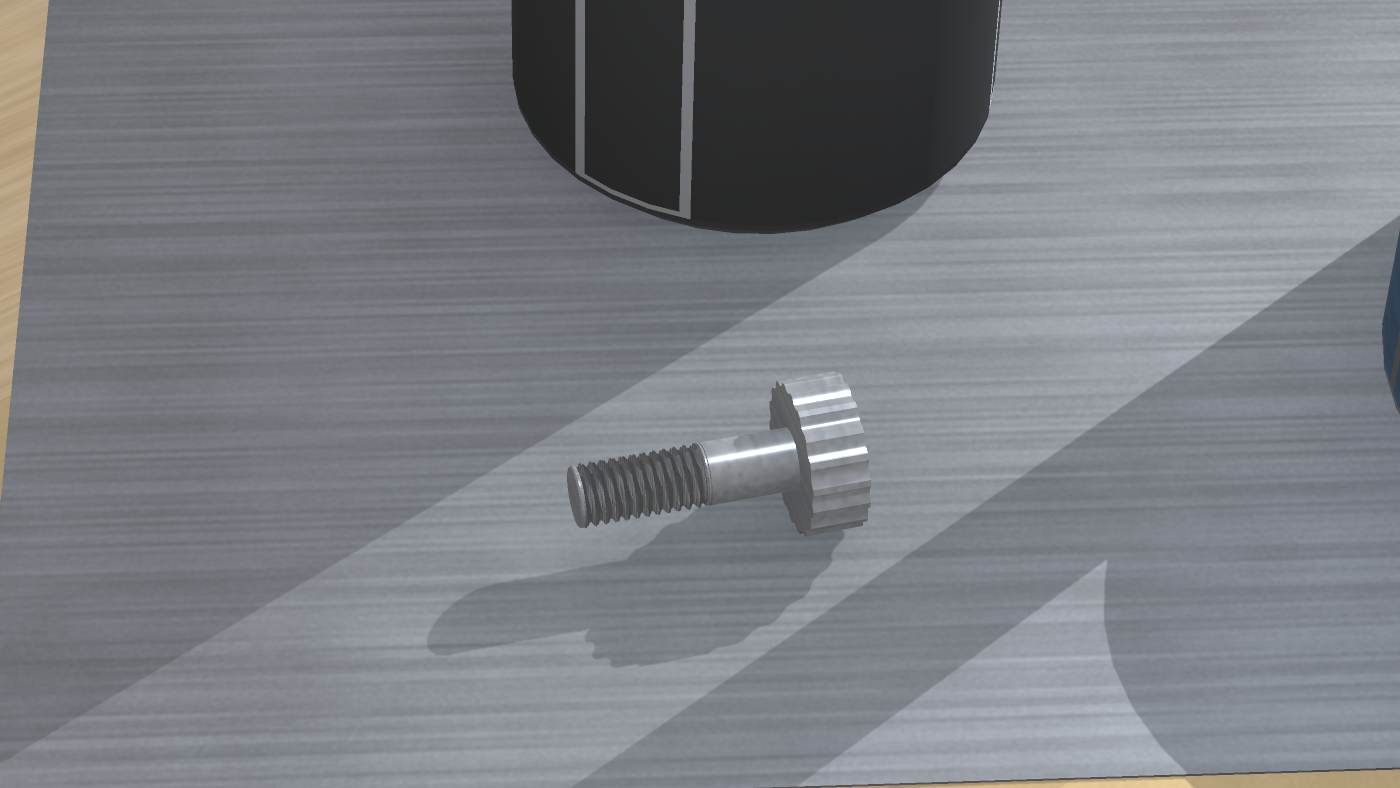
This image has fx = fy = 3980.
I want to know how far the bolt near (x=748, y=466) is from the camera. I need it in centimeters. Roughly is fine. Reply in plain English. The bolt near (x=748, y=466) has a depth from the camera of 48 cm.
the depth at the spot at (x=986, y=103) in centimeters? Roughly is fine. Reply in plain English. The z-distance from the camera to the spot at (x=986, y=103) is 54 cm.
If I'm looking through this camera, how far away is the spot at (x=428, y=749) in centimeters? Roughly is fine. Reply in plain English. From where the picture was taken, the spot at (x=428, y=749) is about 46 cm away.
